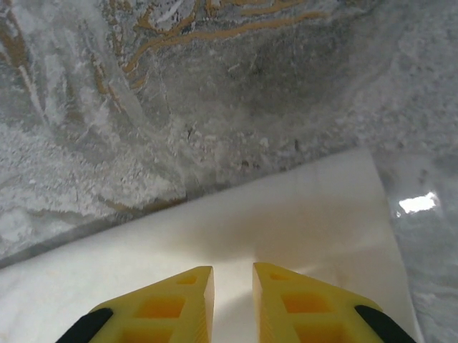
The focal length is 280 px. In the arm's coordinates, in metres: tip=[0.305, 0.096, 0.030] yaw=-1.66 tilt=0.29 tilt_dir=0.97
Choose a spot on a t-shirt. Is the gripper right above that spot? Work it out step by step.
T-shirt: at (286, 214)
Spot straight below the gripper: (240, 258)
Offset right in the picture ≈ 0.016 m
Offset up in the picture ≈ 0.019 m
Picture right, in the arm's axes = (cos(yaw), sin(yaw)) = (cos(-1.66), sin(-1.66)) = (-0.089, -0.996)
Picture up, in the arm's axes = (-sin(yaw), cos(yaw)) = (0.996, -0.089)
Move = offset right × picture right + offset up × picture up = 0.016 × (-0.089, -0.996) + 0.019 × (0.996, -0.089) = (0.018, -0.018) m
Goal = tip + move = (0.305, 0.096) + (0.018, -0.018) = (0.323, 0.078) m
Length of the move = √(0.018² + (-0.018)²) = 0.025 m
Lined up (within 0.02 m)? 0.025 ≥ 0.02, so no
